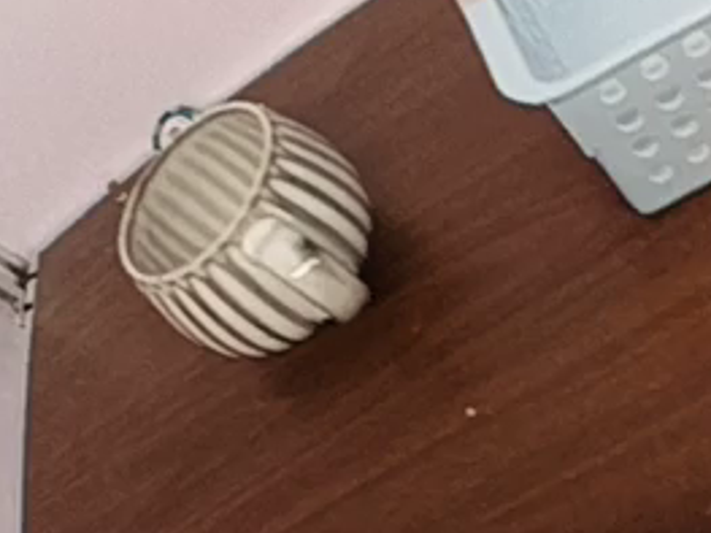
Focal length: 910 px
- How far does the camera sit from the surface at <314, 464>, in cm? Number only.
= 35.7
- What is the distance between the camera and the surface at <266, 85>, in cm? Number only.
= 53.5
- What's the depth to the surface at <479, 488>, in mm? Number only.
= 304
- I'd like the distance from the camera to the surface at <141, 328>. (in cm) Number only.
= 48.3
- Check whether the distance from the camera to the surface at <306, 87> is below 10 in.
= no
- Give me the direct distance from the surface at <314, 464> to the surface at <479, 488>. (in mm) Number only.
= 80
